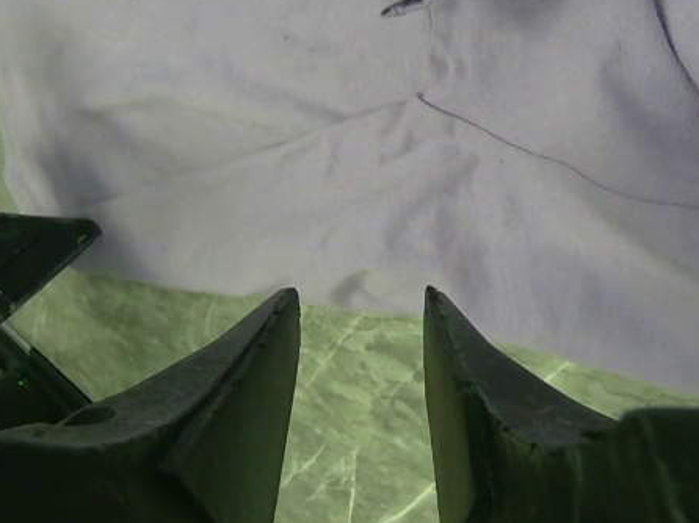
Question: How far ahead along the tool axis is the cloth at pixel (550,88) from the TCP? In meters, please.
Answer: The cloth is 0.072 meters ahead.

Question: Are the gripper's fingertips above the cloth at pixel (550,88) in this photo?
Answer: No.

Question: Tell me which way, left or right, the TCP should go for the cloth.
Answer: right

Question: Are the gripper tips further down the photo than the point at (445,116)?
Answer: Yes.

